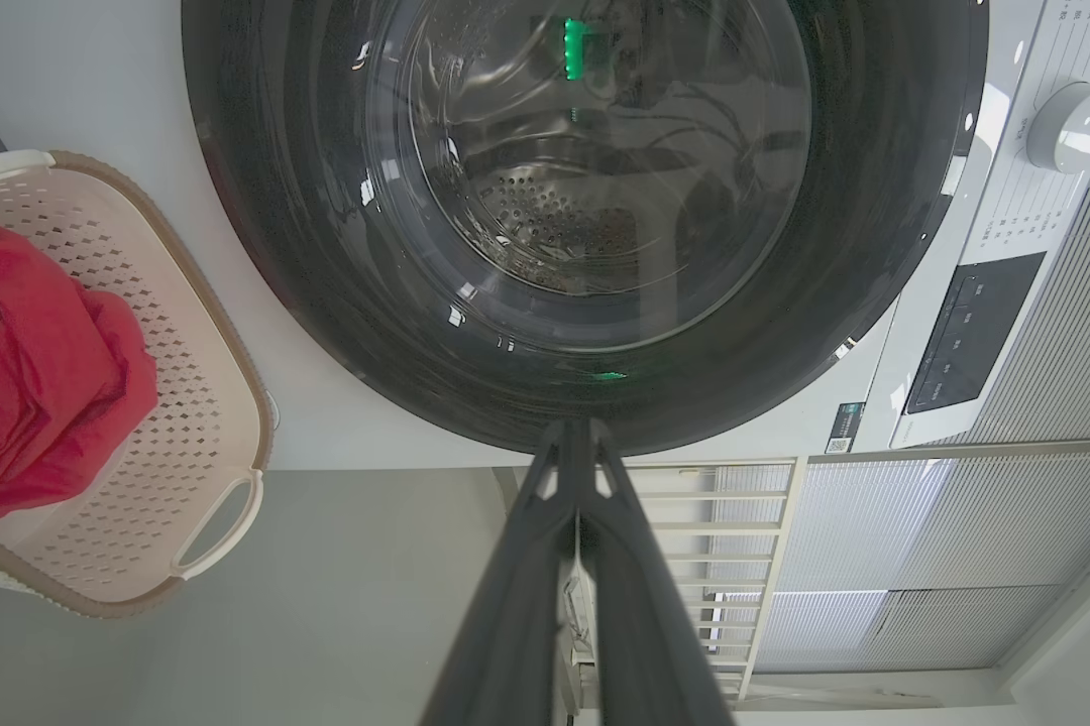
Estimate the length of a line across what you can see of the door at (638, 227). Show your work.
Actual span: about 49.4 cm
Edge pixels: (234, 227), (937, 227)
Span in pixels = 937 - 234 = 703 px
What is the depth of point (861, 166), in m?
0.323
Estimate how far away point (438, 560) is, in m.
1.246
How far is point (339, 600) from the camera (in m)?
0.824
